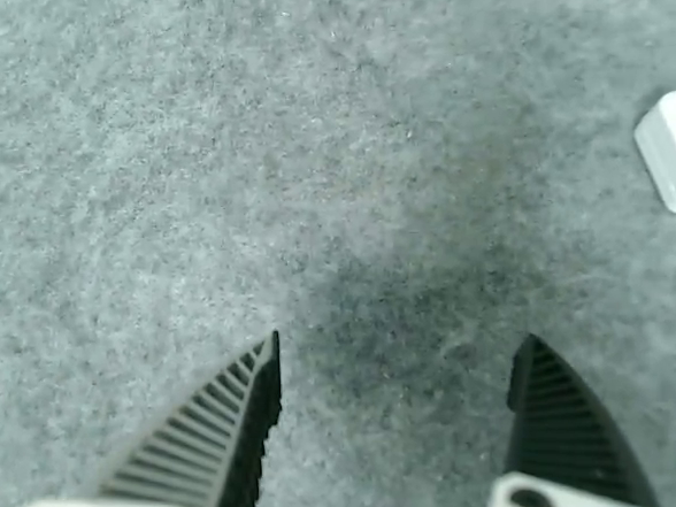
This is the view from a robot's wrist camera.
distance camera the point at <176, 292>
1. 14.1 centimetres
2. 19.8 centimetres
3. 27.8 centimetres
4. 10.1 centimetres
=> 1
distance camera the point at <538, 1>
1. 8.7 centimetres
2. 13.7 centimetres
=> 2
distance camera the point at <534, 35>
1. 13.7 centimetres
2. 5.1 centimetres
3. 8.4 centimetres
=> 1
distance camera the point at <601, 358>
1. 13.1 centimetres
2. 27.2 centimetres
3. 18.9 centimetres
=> 1
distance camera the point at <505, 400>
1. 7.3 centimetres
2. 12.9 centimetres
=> 2
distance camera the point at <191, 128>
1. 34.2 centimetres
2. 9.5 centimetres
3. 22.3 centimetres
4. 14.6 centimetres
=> 4
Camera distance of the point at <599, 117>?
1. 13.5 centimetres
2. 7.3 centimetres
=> 1
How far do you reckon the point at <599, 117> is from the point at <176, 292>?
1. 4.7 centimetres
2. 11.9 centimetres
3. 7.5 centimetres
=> 2
